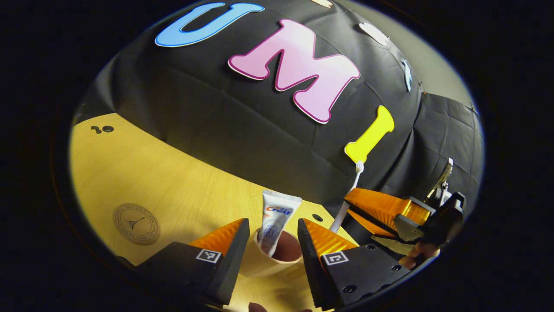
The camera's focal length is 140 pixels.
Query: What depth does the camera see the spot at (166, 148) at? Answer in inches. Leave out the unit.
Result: 13.4
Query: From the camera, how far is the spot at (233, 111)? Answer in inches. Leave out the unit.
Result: 13.7
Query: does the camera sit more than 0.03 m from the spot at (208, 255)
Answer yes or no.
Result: Yes
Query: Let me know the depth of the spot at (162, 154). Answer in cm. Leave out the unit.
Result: 30.9
